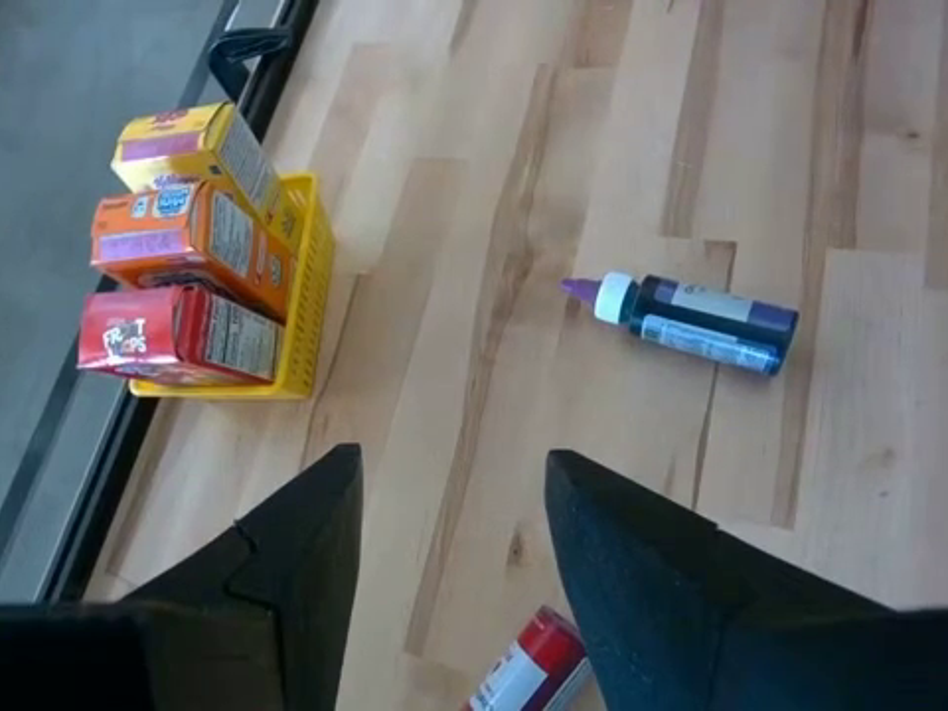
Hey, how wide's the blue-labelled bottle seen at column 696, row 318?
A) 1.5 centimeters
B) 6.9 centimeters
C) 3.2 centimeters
C
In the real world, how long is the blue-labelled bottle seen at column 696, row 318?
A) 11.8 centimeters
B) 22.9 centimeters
A
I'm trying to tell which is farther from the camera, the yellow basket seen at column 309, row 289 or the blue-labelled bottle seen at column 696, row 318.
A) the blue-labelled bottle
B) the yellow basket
B
